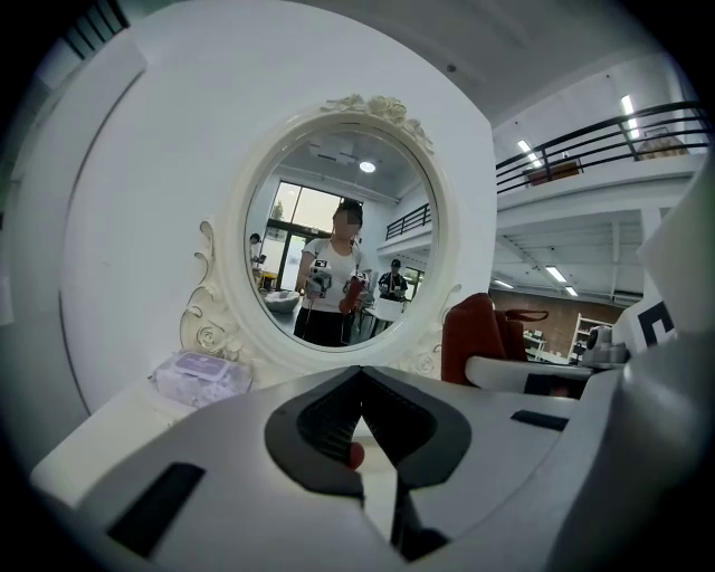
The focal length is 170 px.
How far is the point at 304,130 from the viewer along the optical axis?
0.941 feet

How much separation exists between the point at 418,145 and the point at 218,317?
60.5 cm

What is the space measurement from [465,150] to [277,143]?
1.883 feet

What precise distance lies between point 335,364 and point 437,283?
1.032 feet

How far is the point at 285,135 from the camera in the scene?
26.7cm

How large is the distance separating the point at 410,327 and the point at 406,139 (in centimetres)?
48.1

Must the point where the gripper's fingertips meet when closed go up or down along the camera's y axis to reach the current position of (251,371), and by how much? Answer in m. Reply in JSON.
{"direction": "down", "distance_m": 0.135}

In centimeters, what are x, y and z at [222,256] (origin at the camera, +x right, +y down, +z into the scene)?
(-25.8, -5.0, 26.5)

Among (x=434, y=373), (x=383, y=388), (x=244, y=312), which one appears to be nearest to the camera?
(x=383, y=388)

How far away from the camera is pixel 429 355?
0.415 meters

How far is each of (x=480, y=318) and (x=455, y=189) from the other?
17.68 inches

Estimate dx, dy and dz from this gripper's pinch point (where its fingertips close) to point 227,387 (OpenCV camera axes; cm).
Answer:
(-23.2, 12.3, 10.4)

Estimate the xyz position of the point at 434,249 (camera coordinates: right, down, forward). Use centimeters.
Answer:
(19.5, -8.8, 42.1)

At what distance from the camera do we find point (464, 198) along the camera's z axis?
429 mm

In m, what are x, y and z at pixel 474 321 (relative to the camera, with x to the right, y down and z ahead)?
(0.099, 0.033, 0.129)

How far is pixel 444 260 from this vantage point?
400mm

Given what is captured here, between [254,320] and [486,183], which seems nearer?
[254,320]

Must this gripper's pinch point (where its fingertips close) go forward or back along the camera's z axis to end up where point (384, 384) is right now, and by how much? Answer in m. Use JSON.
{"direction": "back", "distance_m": 0.028}

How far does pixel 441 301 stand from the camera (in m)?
0.410

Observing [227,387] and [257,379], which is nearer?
[227,387]

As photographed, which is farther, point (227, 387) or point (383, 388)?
point (227, 387)

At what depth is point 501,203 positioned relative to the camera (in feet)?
6.876

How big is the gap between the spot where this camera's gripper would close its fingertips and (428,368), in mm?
398

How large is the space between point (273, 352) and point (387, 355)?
10.11 inches

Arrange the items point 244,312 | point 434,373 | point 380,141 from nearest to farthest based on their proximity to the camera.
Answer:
1. point 244,312
2. point 380,141
3. point 434,373

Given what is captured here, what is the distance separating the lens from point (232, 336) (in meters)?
0.285

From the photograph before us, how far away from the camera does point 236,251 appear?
0.903ft
